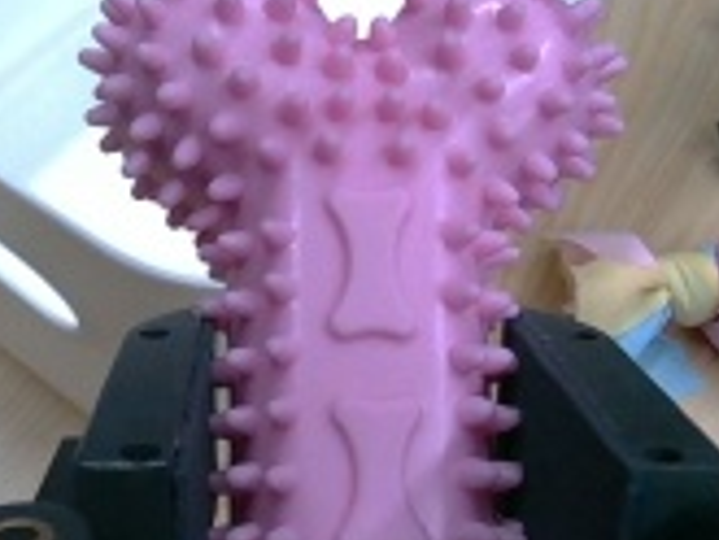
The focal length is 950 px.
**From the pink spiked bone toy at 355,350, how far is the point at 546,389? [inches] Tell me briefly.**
Approximately 0.7 inches.

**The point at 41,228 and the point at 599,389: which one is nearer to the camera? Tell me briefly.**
The point at 599,389, I think.

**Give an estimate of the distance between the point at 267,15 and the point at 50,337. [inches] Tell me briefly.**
Close to 6.1 inches.

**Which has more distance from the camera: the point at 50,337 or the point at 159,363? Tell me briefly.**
The point at 50,337 lies farther out.

